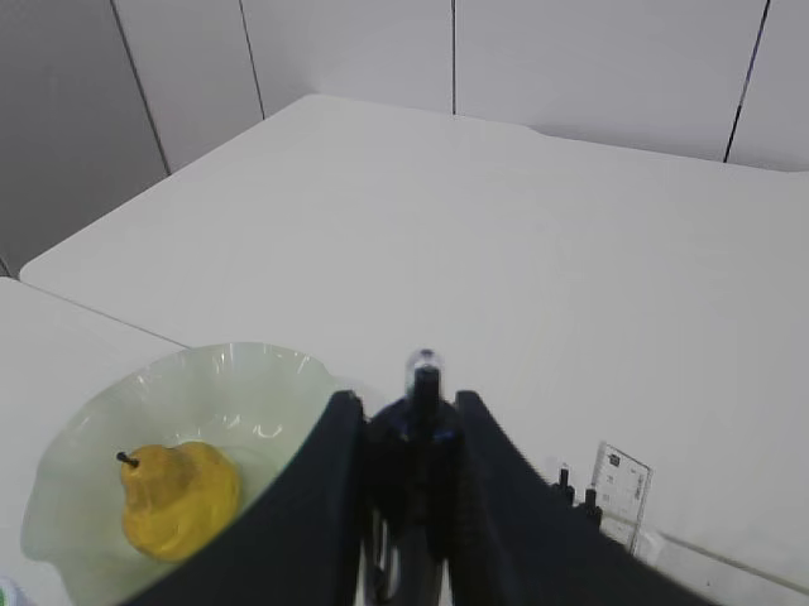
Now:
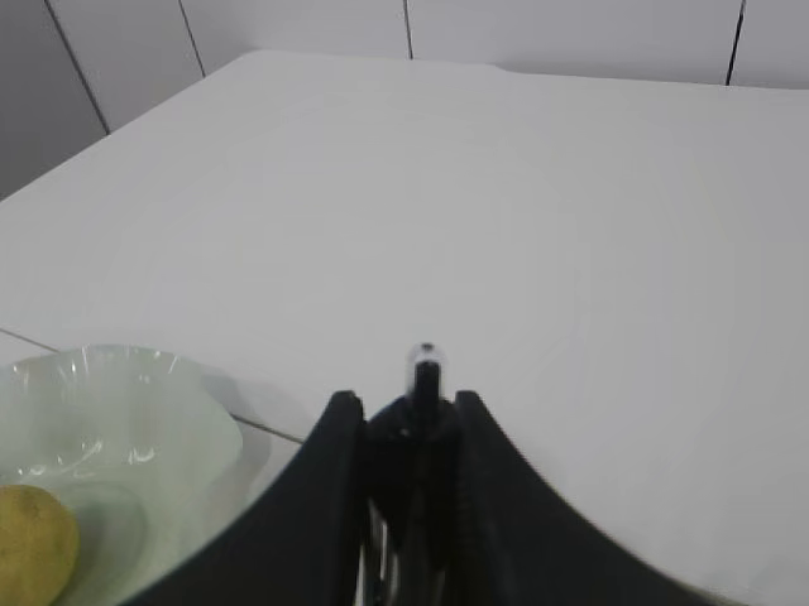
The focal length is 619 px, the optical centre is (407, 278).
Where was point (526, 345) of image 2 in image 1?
[565, 365]
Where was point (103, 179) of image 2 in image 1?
[195, 203]
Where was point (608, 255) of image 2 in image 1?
[628, 299]
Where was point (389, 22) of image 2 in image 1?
[438, 81]
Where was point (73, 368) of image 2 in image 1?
[223, 357]
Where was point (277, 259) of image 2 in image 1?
[356, 283]
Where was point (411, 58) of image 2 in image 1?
[454, 113]
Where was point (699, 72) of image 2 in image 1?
[704, 148]
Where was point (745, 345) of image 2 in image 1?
[734, 376]
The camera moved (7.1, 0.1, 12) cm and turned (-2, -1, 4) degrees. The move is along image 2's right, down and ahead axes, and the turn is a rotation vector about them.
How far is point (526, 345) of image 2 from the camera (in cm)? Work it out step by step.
In image 1: (565, 365)
Lens distortion: small
With the camera's turn undone = (565, 365) rotated by (2, 1, -4) degrees = (581, 332)
Shift in x = 581 − 526 = 55 px
Pixels from centre = 581 − 407 = 174 px
Depth = (focal length × move right − pixels from centre × move ahead) / shift = (619 × 7.1 − 174 × 12) / 55 = (4394.9 − 2088) / 55 = 2306.9 / 55 = 41.9 cm
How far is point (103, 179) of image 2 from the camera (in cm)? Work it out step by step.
In image 1: (195, 203)
Lens distortion: small
With the camera's turn undone = (195, 203) rotated by (2, 1, -4) degrees = (201, 196)
Shift in x = 201 − 103 = 98 px
Pixels from centre = 201 − 407 = -206 px
Depth = (focal length × move right − pixels from centre × move ahead) / shift = (619 × 7.1 − (-206) × 12) / 98 = (4394.9 − (-2472)) / 98 = 6866.9 / 98 = 70.1 cm
